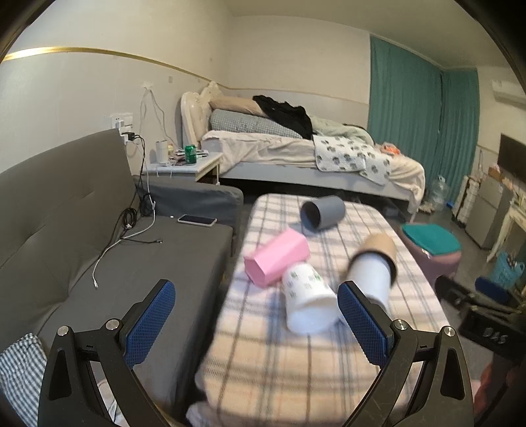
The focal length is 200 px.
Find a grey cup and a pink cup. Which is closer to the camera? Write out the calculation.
Grey cup: at (324, 212), depth ≈ 42.5 cm
Pink cup: at (271, 260), depth ≈ 29.1 cm
Depths: 29.1 < 42.5
Answer: pink cup
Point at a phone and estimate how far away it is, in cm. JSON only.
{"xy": [192, 220], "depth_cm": 85.9}
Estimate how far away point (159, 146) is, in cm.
108.9
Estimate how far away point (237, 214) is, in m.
0.858
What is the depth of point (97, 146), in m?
0.588
